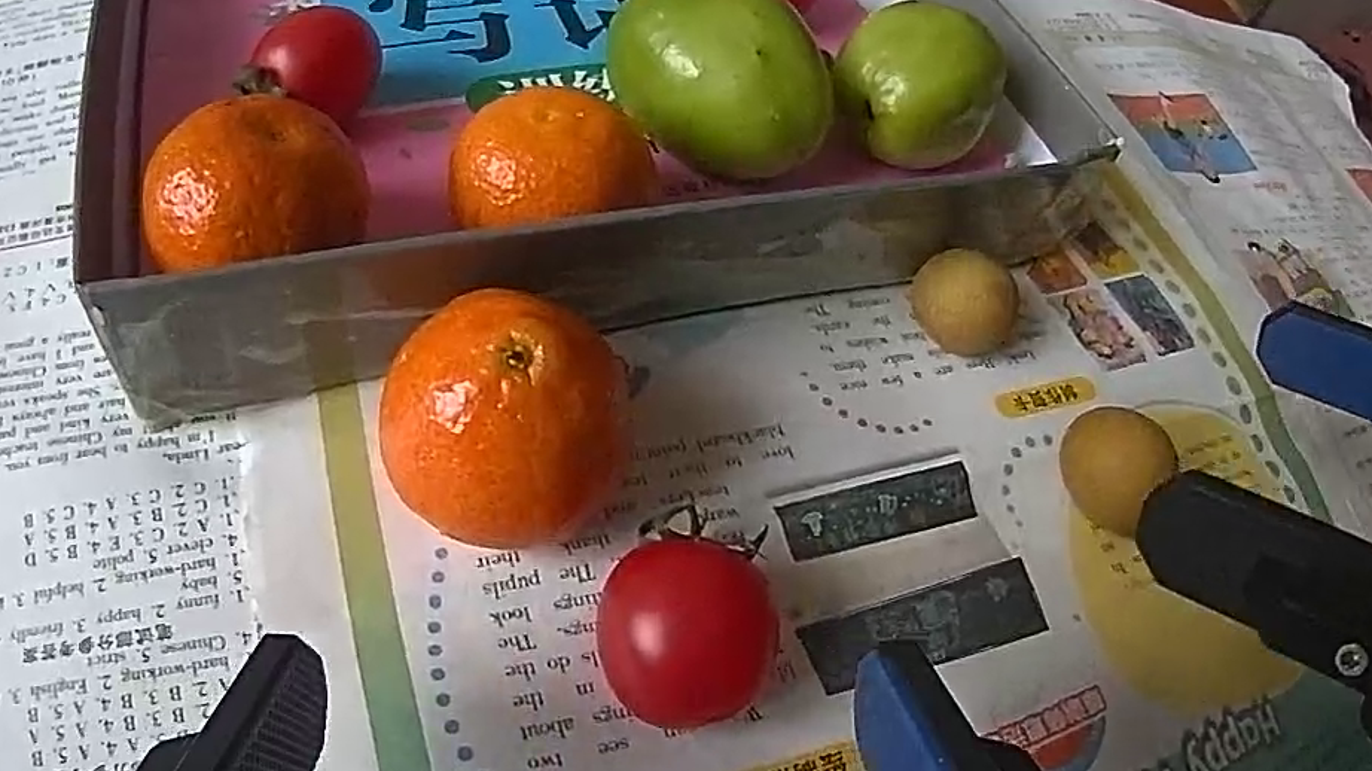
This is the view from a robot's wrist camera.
Q1. For a 3 in opening, is the orange at [506, 396] narrow enough? Write 1 for yes and 0 for no.
A1. 1

